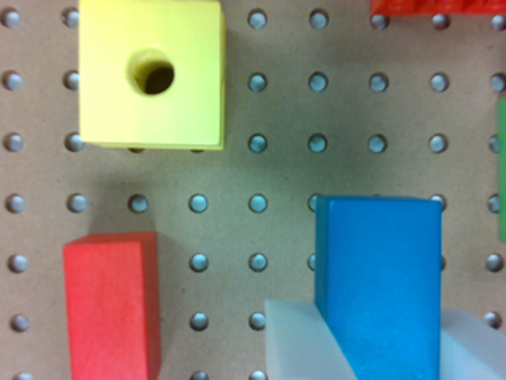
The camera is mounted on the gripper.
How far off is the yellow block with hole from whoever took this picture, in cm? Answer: 19.9 cm
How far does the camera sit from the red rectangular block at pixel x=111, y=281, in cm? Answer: 17.6 cm
